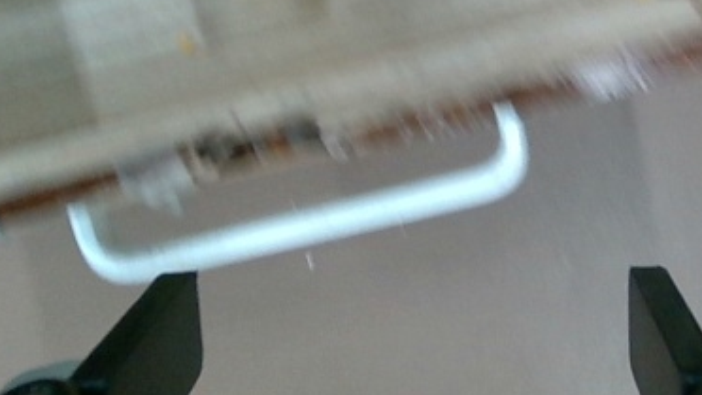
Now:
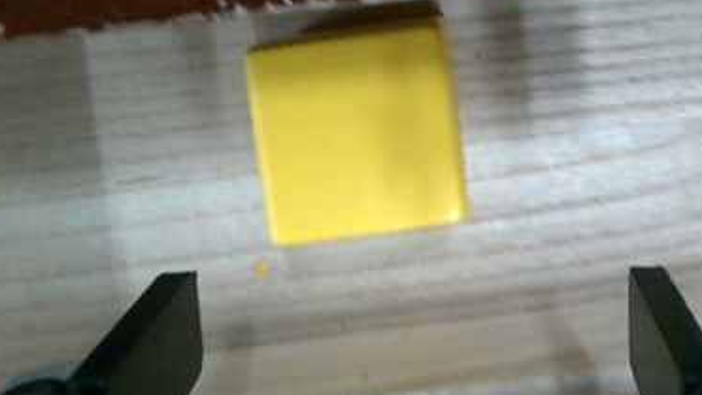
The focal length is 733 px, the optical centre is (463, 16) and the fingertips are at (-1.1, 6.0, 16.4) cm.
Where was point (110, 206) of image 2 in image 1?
[65, 13]
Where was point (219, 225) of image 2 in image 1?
[150, 18]
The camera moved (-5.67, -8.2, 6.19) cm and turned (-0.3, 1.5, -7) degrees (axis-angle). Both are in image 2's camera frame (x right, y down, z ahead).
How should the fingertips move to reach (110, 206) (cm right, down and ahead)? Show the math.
In image 1: (65, 13)
Lens distortion: small
Without the rotation = (65, 13) rotated by (0.3, -1.5, 7) degrees = (43, -41)
Disparity in y = -41 - 206 = -247 px
Pixels from centre = -41 - 16 = -57 px
Depth = (focal length × move down - pixels from centre × move ahead) / disparity = (733 × (-8.2) - (-57) × 6.19) / (-247) = (-6010.6 - (-352.83)) / (-247) = -5657.77 / (-247) = 22.9 cm
Right of the camera = (x - centre x) × depth / focal length = (110 - 463) × 22.9 / 733 = -11.0 cm
Down from the camera = (y - centre y) × depth / focal length = (206 - 16) × 22.9 / 733 = 5.9 cm
From the fingertips = (right, down, depth) - fingertips = (-11.0, 5.9, 22.9) - (-1.1, 6.0, 16.4) = (-9.9, -0.1, 6.5) cm
Between the fingers? no
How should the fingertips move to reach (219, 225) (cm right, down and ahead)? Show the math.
In image 1: (150, 18)
Lens distortion: small
Without the rotation = (150, 18) rotated by (0.3, -1.5, 7) degrees = (129, -26)
Disparity in y = -26 - 225 = -251 px
Pixels from centre = -26 - 16 = -42 px
Depth = (focal length × move down - pixels from centre × move ahead) / disparity = (733 × (-8.2) - (-42) × 6.19) / (-251) = (-6010.6 - (-259.98)) / (-251) = -5750.62 / (-251) = 22.9 cm
Right of the camera = (x - centre x) × depth / focal length = (219 - 463) × 22.9 / 733 = -7.6 cm
Down from the camera = (y - centre y) × depth / focal length = (225 - 16) × 22.9 / 733 = 6.5 cm
From the fingertips = (right, down, depth) - fingertips = (-7.6, 6.5, 22.9) - (-1.1, 6.0, 16.4) = (-6.5, 0.5, 6.5) cm
Between the fingers? no
